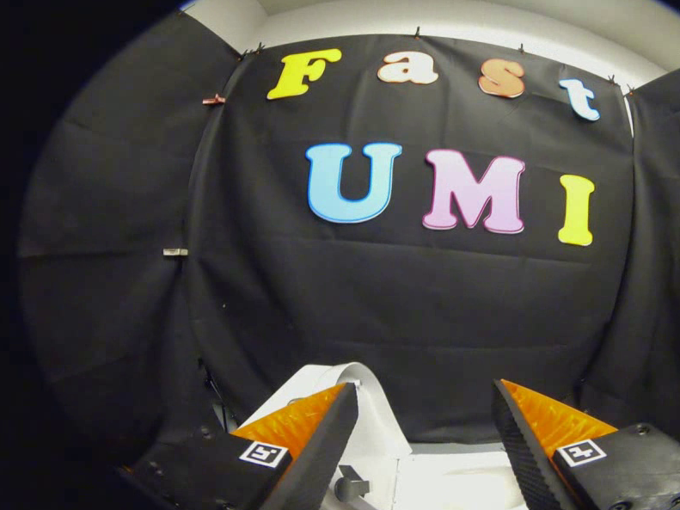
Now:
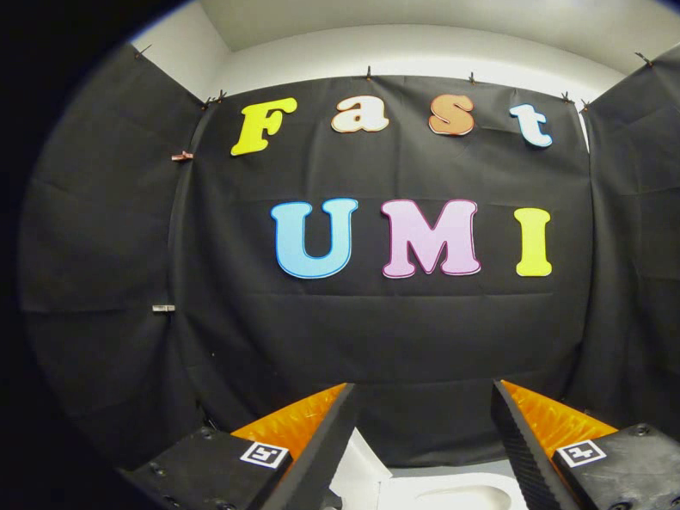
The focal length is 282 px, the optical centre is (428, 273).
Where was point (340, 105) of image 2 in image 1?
[387, 58]
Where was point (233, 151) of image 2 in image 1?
[269, 95]
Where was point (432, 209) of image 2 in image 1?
[479, 163]
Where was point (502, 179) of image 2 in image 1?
[550, 144]
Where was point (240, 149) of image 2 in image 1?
[277, 93]
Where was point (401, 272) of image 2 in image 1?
[442, 223]
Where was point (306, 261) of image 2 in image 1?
[340, 204]
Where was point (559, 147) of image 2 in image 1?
[605, 123]
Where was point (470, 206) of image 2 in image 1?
[518, 165]
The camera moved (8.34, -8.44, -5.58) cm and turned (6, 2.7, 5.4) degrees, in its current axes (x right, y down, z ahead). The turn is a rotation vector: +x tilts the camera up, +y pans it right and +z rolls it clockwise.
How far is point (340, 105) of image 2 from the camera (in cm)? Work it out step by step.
In image 1: (387, 58)
Lens distortion: too large to triangulate
Depth ≈ 98.1 cm
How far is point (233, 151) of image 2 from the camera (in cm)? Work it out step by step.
In image 1: (269, 95)
Lens distortion: too large to triangulate
Depth ≈ 90.1 cm
